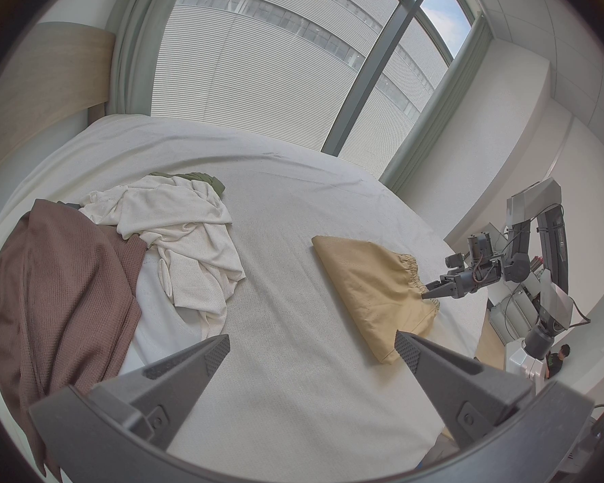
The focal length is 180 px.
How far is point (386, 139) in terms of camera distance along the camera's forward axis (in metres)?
1.431

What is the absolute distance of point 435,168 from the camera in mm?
1537

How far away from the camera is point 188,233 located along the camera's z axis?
0.713 feet

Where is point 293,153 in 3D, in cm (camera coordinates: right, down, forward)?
(-4.9, -47.1, 88.5)

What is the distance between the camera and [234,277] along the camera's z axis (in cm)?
23.5

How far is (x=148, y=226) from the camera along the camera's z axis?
0.190 m

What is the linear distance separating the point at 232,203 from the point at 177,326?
27.6 cm

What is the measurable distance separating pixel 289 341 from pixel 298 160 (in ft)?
2.550

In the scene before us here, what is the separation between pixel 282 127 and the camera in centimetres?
114.7

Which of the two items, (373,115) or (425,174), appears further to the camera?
(425,174)

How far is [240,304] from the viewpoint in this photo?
0.732 feet

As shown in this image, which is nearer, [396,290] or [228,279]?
[228,279]

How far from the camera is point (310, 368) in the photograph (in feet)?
0.618

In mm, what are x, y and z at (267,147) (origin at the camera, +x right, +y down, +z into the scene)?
(-172, -460, 792)

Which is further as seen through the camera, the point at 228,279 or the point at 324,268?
the point at 324,268

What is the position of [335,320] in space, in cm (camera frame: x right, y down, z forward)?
(5.2, 12.4, 25.8)

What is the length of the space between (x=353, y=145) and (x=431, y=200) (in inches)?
41.63

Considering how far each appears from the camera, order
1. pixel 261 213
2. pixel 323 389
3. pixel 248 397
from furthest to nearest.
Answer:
pixel 261 213 → pixel 323 389 → pixel 248 397

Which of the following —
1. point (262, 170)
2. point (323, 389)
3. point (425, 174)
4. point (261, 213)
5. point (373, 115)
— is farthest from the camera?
point (425, 174)

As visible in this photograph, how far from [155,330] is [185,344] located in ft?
0.114

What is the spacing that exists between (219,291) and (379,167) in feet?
6.224

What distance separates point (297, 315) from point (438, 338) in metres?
0.342

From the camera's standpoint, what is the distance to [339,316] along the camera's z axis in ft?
0.871
